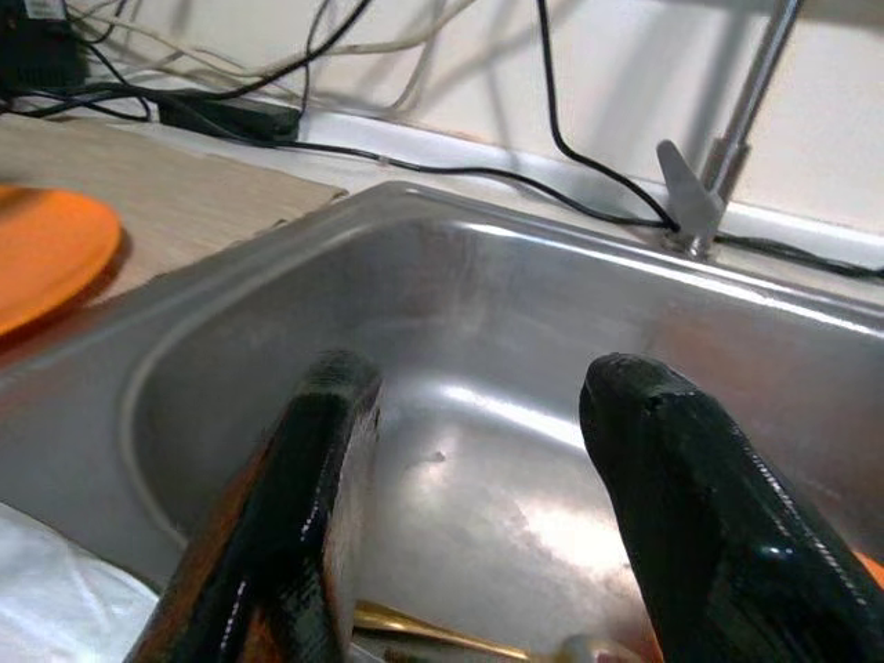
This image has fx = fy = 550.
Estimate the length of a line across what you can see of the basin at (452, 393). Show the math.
Actual size ~ 32.2 cm
Edge pixels: (417, 614), (484, 204)
Apparent size = sqrt((484 - 417)**2 + (614 - 204)**2) = 415 px
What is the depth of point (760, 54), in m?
0.386
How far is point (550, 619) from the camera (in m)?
0.356
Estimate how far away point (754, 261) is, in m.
0.472
